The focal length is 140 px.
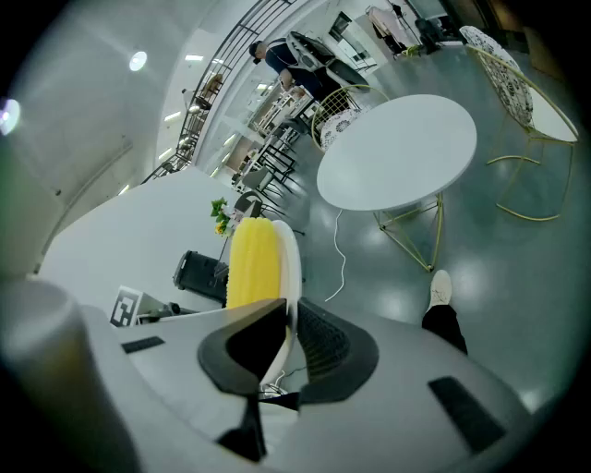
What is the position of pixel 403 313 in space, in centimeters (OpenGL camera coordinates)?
(56.7, -42.5, -56.1)

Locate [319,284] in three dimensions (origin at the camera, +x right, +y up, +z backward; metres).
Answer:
(0.206, -0.422, -1.091)

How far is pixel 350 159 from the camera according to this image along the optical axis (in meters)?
0.399

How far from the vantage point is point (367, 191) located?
294 millimetres

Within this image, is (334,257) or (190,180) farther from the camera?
(190,180)

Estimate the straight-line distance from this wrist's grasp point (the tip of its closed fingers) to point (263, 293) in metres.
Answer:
0.026

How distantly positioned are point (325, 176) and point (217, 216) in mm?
1092

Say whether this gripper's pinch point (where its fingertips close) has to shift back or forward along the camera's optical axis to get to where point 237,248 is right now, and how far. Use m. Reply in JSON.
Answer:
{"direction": "forward", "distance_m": 0.026}

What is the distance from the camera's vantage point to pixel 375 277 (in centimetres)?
77.5

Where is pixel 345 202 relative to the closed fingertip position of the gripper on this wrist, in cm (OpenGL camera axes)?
(13.4, 12.7, -22.5)

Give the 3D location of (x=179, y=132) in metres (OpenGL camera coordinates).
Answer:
(-4.519, 3.925, -3.822)

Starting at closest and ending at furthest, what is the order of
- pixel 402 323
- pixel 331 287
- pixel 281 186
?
pixel 402 323
pixel 331 287
pixel 281 186

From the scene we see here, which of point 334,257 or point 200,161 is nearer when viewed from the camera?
point 334,257

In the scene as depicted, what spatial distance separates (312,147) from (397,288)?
2.848 m

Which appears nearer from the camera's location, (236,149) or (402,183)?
(402,183)

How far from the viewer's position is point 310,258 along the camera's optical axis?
1.312 metres

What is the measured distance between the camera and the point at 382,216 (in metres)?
0.900

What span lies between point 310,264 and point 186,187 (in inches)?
132.22

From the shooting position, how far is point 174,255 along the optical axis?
1908 mm

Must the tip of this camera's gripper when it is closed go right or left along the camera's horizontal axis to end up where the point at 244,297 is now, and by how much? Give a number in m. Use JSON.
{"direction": "left", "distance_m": 0.041}

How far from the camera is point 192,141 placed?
14.102ft

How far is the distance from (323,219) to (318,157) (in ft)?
4.501

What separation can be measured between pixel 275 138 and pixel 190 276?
329.1 cm

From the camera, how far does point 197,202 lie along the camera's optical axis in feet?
8.906

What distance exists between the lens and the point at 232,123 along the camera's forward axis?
369.3 cm

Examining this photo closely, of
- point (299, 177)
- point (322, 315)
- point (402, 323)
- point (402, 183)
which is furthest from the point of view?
point (299, 177)

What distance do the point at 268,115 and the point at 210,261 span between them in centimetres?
463.2
